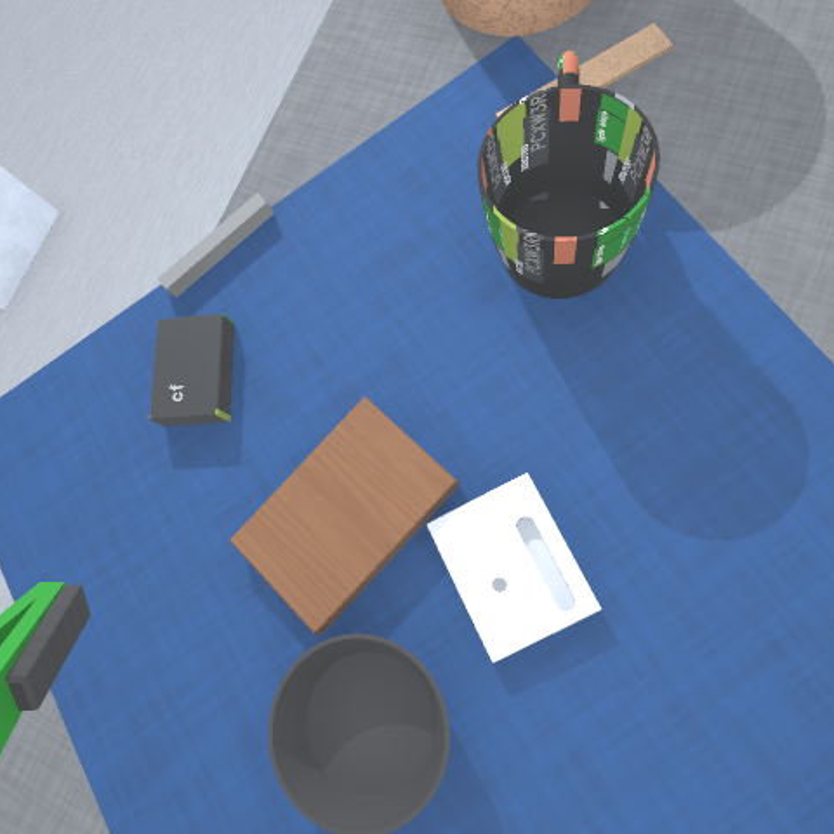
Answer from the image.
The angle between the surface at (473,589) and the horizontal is 0 deg.
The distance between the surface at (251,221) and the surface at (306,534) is 0.19 meters.
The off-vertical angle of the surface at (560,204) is 90 deg.
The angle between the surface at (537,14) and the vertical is 9 deg.
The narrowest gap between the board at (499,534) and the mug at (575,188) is 0.09 meters.
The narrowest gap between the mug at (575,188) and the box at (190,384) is 0.15 meters.
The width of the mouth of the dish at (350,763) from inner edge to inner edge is 0.08 meters.
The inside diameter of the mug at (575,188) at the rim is 0.07 meters.
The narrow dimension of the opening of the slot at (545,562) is 0.01 meters.
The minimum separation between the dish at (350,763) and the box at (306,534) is 0.01 meters.
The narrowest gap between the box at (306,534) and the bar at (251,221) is 0.13 meters.
